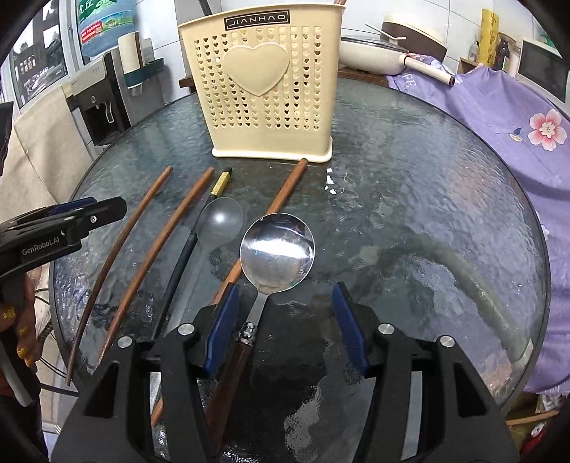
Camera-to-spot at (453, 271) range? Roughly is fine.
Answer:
134 millimeters
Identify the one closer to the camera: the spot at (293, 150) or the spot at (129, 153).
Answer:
The spot at (293, 150)
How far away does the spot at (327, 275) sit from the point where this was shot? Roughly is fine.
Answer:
141 millimeters
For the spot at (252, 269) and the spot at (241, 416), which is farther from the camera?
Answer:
The spot at (252, 269)
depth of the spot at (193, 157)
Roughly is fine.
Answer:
240 millimeters
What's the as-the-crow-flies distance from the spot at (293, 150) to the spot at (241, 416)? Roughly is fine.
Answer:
225 millimeters
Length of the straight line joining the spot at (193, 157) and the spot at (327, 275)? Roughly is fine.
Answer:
207 millimeters
